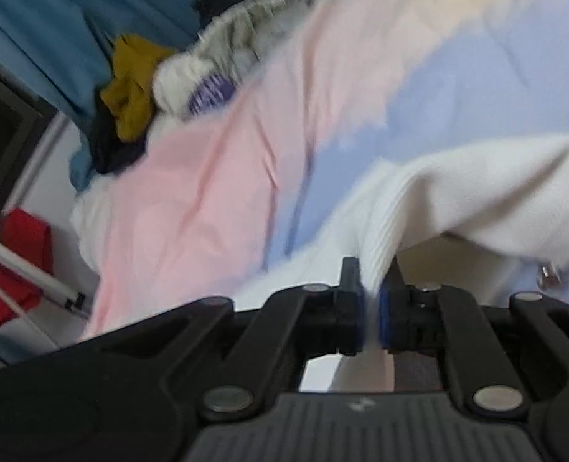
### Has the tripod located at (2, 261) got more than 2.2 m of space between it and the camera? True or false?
false

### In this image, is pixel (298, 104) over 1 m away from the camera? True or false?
false

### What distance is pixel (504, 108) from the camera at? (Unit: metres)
Along the camera's viewing axis, pixel (504, 108) is 0.25 m out.

